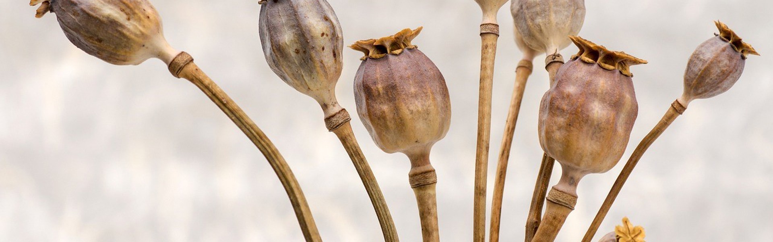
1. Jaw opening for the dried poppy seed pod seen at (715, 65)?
2 centimeters.
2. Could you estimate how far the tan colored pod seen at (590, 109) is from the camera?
44 centimeters.
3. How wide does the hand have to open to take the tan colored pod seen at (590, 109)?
3 centimeters.
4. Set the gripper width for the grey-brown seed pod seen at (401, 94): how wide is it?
3 centimeters.
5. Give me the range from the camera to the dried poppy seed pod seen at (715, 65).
47 centimeters.
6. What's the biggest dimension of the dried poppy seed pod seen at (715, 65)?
3 centimeters.
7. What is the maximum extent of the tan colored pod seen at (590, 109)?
5 centimeters.
